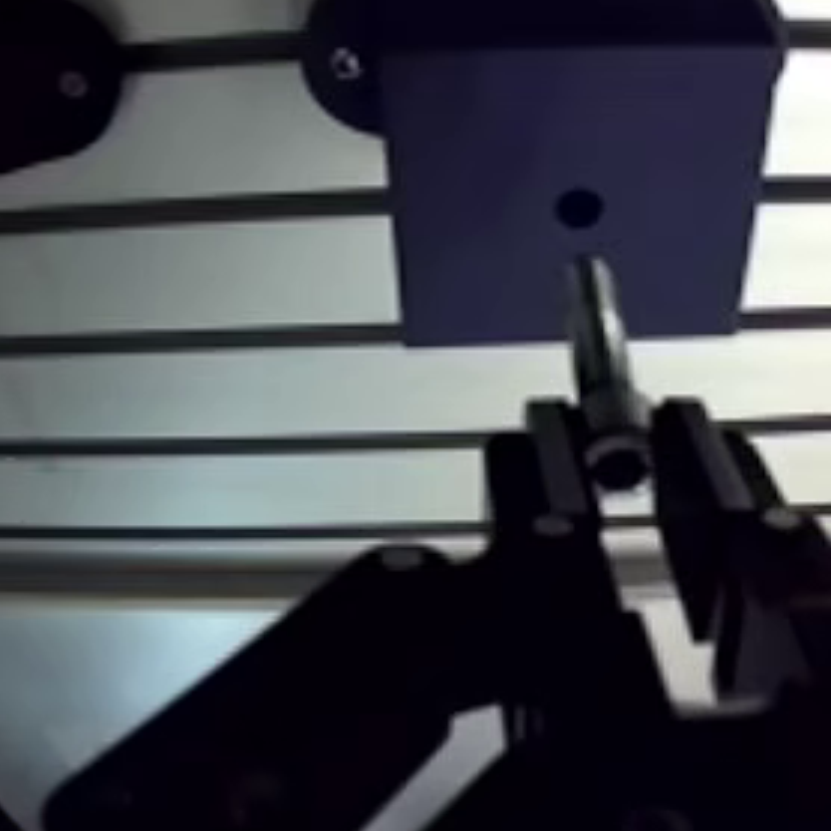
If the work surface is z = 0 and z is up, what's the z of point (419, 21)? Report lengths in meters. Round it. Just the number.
0.06

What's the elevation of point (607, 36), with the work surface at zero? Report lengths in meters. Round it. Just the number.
0.07

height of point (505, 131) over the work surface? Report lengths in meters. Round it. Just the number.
0.07

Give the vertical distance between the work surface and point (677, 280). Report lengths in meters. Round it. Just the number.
0.07

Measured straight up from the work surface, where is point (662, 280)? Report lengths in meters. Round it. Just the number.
0.07

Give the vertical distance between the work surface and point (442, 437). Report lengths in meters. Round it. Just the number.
0.00

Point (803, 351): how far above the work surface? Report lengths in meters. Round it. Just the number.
0.00

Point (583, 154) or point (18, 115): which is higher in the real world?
point (583, 154)

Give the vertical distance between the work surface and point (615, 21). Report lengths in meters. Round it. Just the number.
0.06

